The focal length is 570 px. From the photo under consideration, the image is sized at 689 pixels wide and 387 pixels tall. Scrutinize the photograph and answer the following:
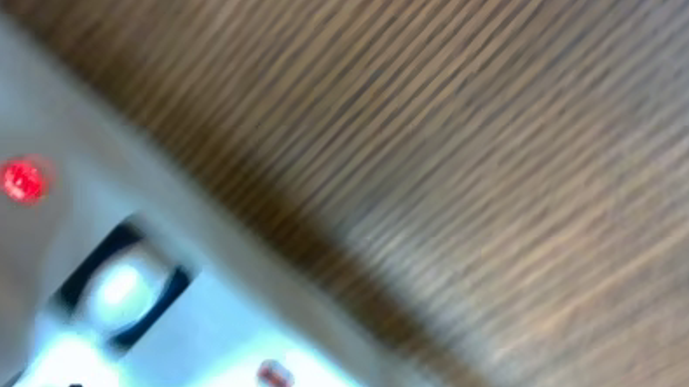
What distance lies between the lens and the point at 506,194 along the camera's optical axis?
0.107 meters

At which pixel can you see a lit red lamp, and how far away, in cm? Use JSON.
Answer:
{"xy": [20, 180], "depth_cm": 9.3}

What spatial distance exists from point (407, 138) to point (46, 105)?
0.062m

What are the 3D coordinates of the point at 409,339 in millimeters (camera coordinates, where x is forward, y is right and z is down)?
(121, 14, 31)

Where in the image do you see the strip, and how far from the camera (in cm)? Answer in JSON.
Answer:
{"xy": [143, 337], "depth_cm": 10.3}

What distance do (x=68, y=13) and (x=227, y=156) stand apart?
0.122 ft

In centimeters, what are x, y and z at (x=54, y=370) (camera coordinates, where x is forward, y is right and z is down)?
(10.5, -5.4, 3.3)

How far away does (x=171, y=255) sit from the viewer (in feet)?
0.323

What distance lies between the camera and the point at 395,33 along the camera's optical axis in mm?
98

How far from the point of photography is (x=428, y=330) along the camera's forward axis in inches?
4.72

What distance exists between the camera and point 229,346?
0.338 feet

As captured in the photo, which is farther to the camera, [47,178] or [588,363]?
[588,363]

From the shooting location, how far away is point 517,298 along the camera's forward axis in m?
0.114

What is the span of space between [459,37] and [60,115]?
68 mm

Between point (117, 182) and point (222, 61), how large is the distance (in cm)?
2.8

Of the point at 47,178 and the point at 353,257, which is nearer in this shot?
the point at 47,178

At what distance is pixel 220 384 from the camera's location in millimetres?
106

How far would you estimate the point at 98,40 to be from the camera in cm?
10.5
